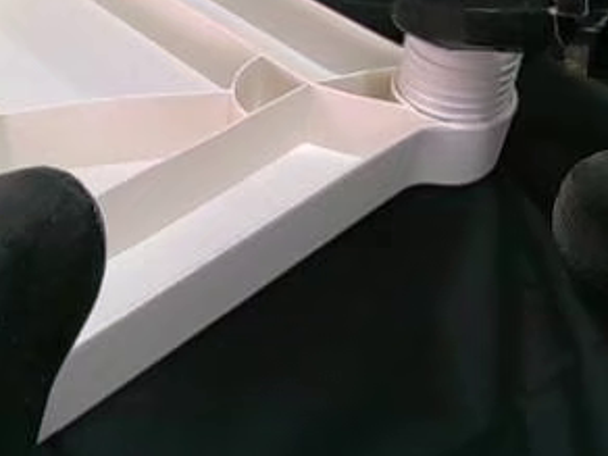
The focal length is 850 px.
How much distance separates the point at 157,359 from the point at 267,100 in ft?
0.40

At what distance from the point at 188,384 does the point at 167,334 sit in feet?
0.05

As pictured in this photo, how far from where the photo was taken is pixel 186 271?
9.87 inches

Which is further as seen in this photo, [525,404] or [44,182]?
[525,404]

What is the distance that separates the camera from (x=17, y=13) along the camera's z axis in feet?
1.26

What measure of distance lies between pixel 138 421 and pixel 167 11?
199 mm

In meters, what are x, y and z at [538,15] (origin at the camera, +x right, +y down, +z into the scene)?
(0.077, -0.070, 0.276)

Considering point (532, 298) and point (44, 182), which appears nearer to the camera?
point (44, 182)

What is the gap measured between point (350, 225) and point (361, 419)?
7.9cm

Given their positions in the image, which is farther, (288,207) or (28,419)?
(288,207)

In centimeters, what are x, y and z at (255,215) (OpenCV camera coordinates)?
(-1.7, -0.5, 29.4)

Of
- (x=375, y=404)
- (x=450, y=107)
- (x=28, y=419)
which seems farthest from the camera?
(x=450, y=107)

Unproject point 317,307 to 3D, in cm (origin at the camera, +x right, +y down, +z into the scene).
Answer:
(0.4, 2.5, 27.4)

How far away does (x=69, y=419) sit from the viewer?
0.776 ft

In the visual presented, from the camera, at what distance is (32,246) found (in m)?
0.08

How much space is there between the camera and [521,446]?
0.791ft

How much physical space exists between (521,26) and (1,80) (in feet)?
0.69

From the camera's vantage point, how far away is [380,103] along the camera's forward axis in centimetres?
31.8

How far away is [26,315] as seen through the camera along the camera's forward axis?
76 millimetres

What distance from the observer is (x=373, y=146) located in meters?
0.32

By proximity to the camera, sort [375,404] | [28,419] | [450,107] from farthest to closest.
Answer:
1. [450,107]
2. [375,404]
3. [28,419]

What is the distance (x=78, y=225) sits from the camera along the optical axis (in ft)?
0.30

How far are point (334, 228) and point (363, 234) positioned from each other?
0.01 metres
